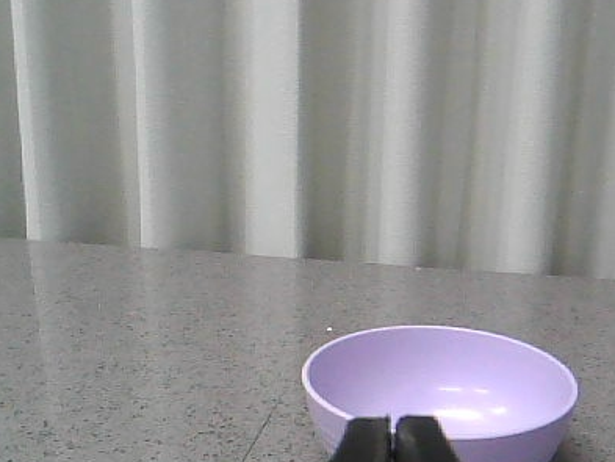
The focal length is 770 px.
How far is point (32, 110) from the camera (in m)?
0.792
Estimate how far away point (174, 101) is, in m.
0.786
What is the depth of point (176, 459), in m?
0.404
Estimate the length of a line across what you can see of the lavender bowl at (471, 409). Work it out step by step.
Real span ≈ 13.0 cm
Opposite edges: (306, 360), (563, 437)
Span in the image = √((563 - 306)² + (437 - 360)²) = 268 px
